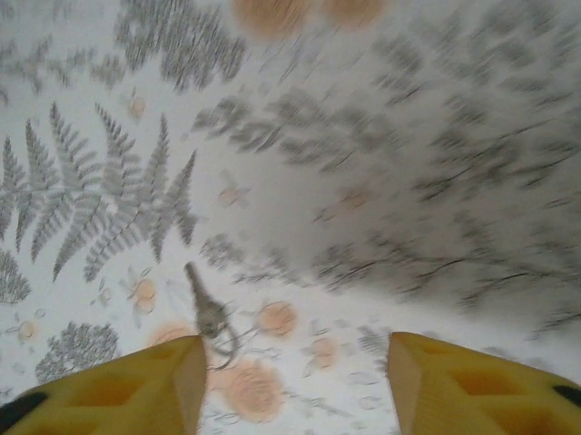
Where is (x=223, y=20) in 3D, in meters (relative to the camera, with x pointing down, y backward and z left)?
(-0.104, -0.186, 0.037)

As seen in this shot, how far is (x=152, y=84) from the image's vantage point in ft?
0.63

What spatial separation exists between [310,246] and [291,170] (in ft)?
0.12

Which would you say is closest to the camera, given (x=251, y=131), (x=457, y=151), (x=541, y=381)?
(x=541, y=381)

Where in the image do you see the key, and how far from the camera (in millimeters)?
(207, 308), 181 millimeters

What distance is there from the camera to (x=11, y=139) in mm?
211

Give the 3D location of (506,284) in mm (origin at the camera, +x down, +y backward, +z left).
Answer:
(29, -153, -93)

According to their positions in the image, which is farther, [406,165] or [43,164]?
[43,164]

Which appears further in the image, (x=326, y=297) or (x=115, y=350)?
(x=115, y=350)

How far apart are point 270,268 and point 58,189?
13.4 centimetres

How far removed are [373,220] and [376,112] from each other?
0.168 ft

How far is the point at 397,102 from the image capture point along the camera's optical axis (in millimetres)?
166

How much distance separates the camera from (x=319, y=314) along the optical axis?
16.9 cm

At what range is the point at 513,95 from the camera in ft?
0.51

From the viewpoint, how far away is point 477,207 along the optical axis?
0.16 meters

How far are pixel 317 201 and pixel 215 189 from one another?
5.3 centimetres

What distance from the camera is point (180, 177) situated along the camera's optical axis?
18.7 cm

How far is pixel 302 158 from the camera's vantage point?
174 mm
